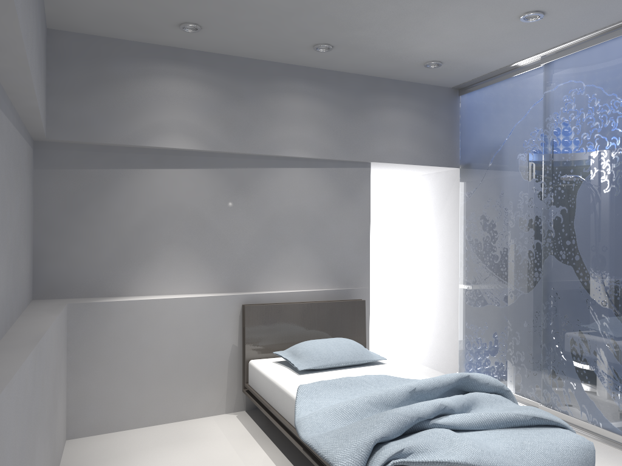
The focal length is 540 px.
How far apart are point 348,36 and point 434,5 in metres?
0.70

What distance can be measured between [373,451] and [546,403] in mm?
2409

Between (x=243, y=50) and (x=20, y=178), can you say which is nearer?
(x=20, y=178)

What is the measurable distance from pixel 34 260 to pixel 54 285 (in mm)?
217

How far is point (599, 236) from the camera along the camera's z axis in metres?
3.66

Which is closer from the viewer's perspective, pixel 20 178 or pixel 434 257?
pixel 20 178

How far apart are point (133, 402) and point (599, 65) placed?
3950mm

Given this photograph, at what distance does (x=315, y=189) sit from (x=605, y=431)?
2.73m

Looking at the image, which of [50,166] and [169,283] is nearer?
[50,166]

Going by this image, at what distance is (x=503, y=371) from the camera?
4.52 meters

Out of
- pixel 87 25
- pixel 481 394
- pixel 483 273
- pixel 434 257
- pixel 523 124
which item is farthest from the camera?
pixel 434 257

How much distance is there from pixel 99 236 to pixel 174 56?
4.71 feet

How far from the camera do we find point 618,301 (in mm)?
3520

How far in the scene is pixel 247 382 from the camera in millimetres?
4049

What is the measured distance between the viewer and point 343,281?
4.63 meters

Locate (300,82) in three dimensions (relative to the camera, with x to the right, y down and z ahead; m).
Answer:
(-0.08, -1.23, 4.42)

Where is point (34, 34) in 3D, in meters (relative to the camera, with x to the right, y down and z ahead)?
(-1.20, -0.86, 2.33)

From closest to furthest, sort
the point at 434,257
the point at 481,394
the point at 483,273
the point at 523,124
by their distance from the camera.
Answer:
the point at 481,394 → the point at 523,124 → the point at 483,273 → the point at 434,257

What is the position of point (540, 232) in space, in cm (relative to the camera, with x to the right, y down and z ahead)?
(177, -1, 416)

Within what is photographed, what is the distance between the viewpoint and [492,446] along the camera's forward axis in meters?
2.32

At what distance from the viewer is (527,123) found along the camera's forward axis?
169 inches

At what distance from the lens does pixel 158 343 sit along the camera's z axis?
3831 millimetres

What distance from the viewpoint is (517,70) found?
440 centimetres
